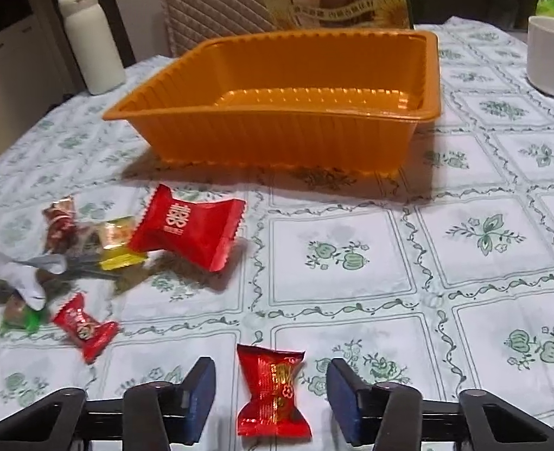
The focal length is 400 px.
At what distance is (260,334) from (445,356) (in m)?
0.100

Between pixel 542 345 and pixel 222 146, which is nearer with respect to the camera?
pixel 542 345

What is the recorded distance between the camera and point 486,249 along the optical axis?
23.5 cm

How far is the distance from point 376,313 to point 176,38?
3.894 feet

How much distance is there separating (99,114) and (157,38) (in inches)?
40.40

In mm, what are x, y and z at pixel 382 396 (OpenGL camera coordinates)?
(26, -41, -90)

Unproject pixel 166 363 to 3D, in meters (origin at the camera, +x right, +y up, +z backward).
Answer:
(-0.062, -0.076, -0.212)

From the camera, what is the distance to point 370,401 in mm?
91

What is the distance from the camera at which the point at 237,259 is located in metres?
0.265

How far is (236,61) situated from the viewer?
46.4 cm

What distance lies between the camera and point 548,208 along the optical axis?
252mm

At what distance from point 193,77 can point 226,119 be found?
0.537 feet

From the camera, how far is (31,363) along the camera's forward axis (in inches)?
8.83

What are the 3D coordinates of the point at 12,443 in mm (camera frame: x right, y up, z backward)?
(-49, -39, -55)

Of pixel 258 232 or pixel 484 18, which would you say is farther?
pixel 484 18

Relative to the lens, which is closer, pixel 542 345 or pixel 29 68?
pixel 542 345

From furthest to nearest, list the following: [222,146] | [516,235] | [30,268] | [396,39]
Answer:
1. [396,39]
2. [222,146]
3. [30,268]
4. [516,235]

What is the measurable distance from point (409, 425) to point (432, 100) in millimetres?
234

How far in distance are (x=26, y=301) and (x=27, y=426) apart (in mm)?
218

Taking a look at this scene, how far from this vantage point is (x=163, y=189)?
0.266 m

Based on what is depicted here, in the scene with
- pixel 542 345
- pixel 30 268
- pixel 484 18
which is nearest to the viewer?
pixel 542 345

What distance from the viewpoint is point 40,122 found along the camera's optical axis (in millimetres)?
582

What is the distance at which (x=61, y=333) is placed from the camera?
240 millimetres
